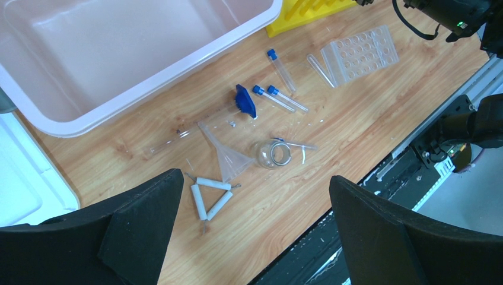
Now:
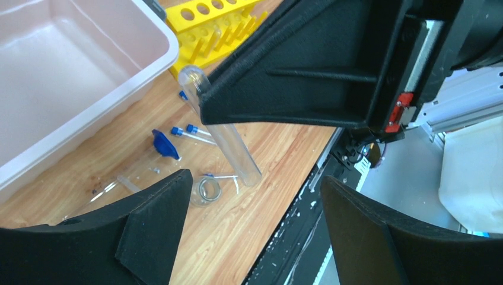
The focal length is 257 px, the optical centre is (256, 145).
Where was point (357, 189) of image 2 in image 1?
[431, 191]
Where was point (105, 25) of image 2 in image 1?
out of view
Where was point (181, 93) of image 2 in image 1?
[269, 52]
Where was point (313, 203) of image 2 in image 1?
[377, 192]
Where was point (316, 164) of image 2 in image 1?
[391, 154]
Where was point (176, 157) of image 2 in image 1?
[253, 115]
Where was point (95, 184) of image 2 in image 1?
[179, 125]
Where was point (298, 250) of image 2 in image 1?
hidden
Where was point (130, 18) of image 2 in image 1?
out of view
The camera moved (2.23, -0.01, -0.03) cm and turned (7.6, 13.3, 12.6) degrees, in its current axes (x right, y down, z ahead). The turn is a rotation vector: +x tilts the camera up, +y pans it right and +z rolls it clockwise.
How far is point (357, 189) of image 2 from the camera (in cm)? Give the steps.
In image 1: (431, 191)
Lens distortion: small
Corrected for the turn = (431, 191) rotated by (-7.6, -13.3, -12.6) degrees = (366, 189)
Parallax in x = 366 - 357 = 9 px, too small to triangulate
Depth ≈ 59.7 cm
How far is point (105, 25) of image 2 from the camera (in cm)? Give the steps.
In image 1: out of view, so can't triangulate
Depth ≈ 36.0 cm
